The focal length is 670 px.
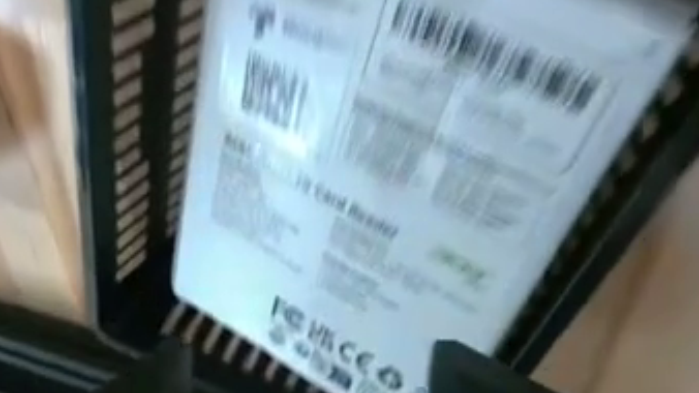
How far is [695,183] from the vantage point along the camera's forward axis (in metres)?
0.172

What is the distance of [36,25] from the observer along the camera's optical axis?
205 millimetres

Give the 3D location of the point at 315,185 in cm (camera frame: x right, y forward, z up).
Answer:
(-0.8, 15.5, 0.2)

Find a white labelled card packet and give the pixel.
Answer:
[433, 185]

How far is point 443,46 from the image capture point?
12.5 cm

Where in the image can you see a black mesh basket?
(660,102)

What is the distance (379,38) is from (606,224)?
5.4cm

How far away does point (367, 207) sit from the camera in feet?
0.509

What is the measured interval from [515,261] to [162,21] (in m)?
0.092

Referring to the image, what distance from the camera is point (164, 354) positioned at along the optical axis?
0.094 metres

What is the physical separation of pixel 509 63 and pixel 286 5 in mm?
42

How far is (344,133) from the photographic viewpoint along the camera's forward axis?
0.474 ft

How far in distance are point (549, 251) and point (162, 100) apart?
0.303ft

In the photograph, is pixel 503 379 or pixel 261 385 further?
pixel 261 385

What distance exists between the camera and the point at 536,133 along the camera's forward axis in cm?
13.1

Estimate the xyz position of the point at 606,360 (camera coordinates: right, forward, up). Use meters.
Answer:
(0.077, 0.211, -0.050)

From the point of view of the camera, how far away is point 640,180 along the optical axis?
122mm

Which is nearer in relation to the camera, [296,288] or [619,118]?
[619,118]
